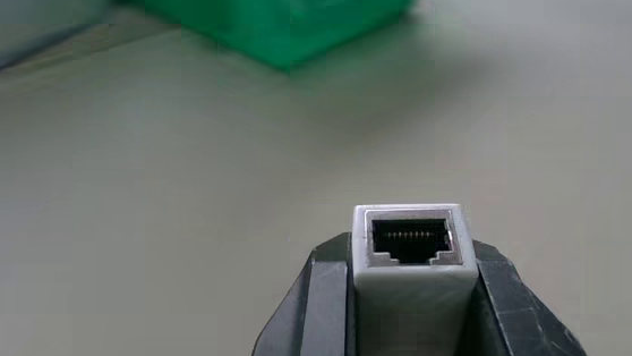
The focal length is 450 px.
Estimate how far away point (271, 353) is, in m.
0.062
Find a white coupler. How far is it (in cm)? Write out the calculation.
Location: (410, 253)
Edges: (356, 292), (471, 292)
Span in pixels = 471 - 356 = 115 px
Real span ≈ 1.9 cm
Distance = focal length · real span / span in pixels = 450 · 1.9 / 115 = 7.4 cm
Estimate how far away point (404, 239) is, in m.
0.082
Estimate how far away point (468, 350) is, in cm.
7.5
